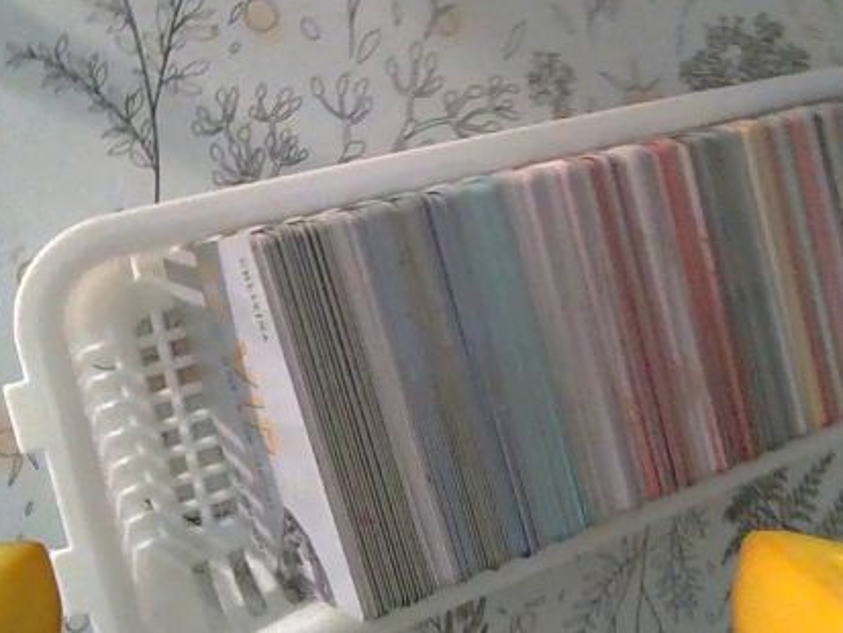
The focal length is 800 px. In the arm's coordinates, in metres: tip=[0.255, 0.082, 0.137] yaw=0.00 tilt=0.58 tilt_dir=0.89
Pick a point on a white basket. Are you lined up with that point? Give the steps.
White basket: at (170, 509)
Going straight down, the gripper lands at: (218, 419)
Offset right in the picture ≈ -0.011 m
Offset up in the picture ≈ -0.023 m
Picture right, in the arm's axes = (cos(yaw), sin(yaw)) = (cos(0.00), sin(0.00)) = (1.000, 0.000)
Picture up, in the arm's axes = (-sin(yaw), cos(yaw)) = (0.000, 1.000)
Move = offset right × picture right + offset up × picture up = -0.011 × (1.000, 0.000) + (-0.023) × (0.000, 1.000) = (-0.011, -0.023) m
Goal = tip + move = (0.255, 0.082) + (-0.011, -0.023) = (0.244, 0.059) m
Length of the move = √((-0.011)² + (-0.023)²) = 0.025 m
Lined up (within 0.02 m)? 0.025 ≥ 0.02, so no
